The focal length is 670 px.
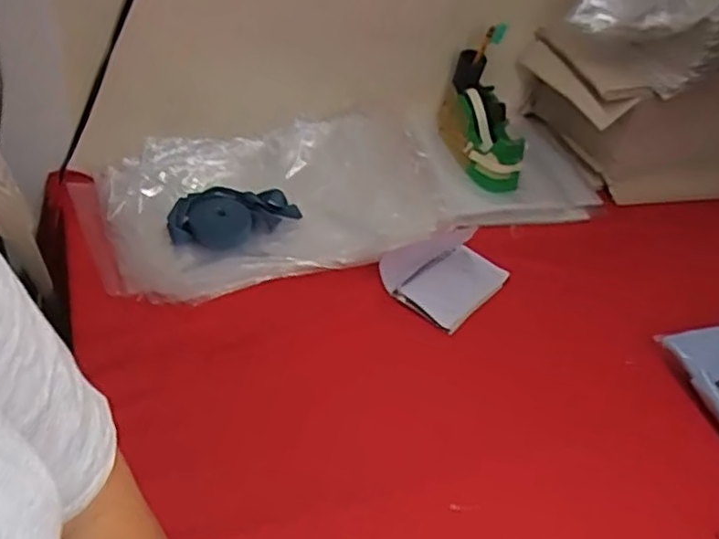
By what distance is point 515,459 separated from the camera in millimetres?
680

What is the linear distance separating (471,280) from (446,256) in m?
0.049

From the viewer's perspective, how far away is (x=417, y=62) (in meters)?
1.043

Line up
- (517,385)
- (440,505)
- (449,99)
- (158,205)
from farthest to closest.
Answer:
(449,99) > (158,205) > (517,385) > (440,505)

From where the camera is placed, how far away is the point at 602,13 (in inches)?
36.60

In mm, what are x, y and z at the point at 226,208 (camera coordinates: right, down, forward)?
(-176, -80, 881)

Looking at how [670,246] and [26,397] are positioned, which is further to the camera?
[670,246]

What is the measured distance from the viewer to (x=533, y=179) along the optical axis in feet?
3.292

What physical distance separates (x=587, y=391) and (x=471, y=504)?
0.199 metres

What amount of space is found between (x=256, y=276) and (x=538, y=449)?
1.221 ft

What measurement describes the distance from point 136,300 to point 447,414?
38.1 centimetres

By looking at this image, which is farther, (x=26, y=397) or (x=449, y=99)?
(x=449, y=99)

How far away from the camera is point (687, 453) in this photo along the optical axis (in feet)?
2.301

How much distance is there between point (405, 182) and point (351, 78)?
30.3 centimetres

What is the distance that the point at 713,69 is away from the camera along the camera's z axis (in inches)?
36.86

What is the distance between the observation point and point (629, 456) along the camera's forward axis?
69.9cm

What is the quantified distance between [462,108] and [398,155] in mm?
177

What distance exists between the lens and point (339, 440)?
0.673 meters

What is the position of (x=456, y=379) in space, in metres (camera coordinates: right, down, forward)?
(0.104, 0.119, 0.735)

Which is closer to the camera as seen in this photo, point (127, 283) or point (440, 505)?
point (440, 505)

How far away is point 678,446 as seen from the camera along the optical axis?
2.324 ft

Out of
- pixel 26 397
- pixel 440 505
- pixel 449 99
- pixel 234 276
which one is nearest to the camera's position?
pixel 26 397

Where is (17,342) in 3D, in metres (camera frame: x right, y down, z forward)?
(-0.154, 0.033, 0.297)
